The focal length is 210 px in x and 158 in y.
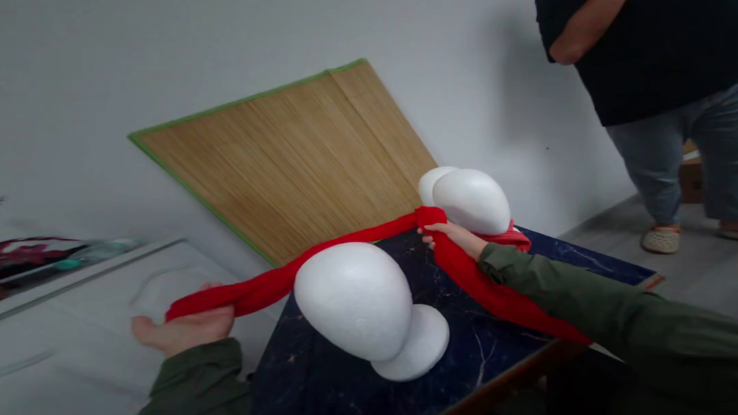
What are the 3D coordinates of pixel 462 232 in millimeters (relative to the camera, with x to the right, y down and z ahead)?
(150, 54, 321)

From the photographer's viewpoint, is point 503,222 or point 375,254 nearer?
point 375,254

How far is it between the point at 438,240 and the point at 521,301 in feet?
0.569

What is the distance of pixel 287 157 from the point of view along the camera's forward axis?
0.892m

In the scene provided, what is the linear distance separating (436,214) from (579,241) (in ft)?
4.983

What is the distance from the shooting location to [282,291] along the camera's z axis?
395mm

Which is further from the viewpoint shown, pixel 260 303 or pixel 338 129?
pixel 338 129

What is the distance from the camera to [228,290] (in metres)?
0.412

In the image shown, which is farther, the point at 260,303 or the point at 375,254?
the point at 260,303

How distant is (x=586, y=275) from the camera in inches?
8.15

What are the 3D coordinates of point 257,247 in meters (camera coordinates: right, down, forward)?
(-0.422, 0.210, 0.971)

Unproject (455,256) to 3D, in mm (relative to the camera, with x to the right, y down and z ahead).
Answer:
(137, 102, 314)

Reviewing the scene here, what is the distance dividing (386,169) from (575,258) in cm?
73.3

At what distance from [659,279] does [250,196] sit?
1128 millimetres

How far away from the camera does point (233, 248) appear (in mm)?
968

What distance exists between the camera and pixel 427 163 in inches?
35.31

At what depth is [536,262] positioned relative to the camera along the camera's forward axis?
0.243 metres

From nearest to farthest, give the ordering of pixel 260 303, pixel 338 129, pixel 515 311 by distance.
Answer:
pixel 515 311
pixel 260 303
pixel 338 129

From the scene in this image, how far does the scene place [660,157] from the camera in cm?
61.8

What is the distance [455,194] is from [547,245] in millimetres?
271

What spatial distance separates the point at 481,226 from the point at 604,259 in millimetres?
245

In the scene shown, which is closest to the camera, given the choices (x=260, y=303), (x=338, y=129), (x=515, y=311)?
(x=515, y=311)

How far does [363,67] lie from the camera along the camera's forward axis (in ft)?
2.755
